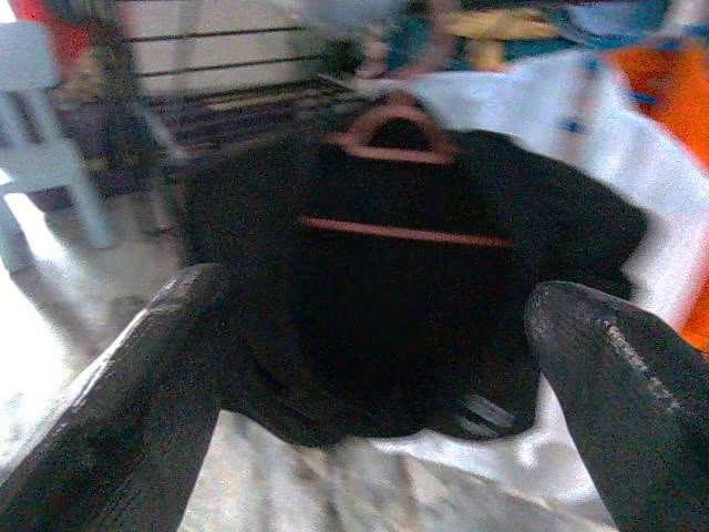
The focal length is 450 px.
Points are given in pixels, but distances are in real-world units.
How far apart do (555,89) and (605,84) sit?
0.042 metres

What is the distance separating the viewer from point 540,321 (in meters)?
0.096

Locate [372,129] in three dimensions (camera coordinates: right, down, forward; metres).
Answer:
(0.010, -0.096, 0.323)

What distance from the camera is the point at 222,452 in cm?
90.1

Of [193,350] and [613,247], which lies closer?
[193,350]

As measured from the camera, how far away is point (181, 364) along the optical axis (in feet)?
0.228

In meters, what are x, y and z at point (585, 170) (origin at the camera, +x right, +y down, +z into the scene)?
(0.223, -0.093, 0.445)

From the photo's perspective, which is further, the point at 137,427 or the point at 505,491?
the point at 505,491

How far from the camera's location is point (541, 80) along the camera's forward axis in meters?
0.414

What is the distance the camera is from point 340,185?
35.1 centimetres

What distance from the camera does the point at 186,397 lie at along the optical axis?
72mm

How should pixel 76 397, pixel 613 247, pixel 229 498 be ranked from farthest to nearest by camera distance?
1. pixel 229 498
2. pixel 613 247
3. pixel 76 397

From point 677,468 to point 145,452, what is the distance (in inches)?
2.85

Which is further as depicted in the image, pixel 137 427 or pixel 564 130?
pixel 564 130

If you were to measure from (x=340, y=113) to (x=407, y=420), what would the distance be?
0.297 metres

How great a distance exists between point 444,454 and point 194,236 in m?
0.582

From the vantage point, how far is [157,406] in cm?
6.5

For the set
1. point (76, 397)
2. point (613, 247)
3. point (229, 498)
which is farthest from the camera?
point (229, 498)

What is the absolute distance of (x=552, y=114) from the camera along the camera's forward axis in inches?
16.83

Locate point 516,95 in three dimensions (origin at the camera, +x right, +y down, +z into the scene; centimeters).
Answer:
(14.8, -15.8, 42.3)

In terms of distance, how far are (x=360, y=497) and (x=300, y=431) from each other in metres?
0.424

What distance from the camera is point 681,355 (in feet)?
0.215

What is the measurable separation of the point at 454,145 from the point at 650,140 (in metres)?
0.244
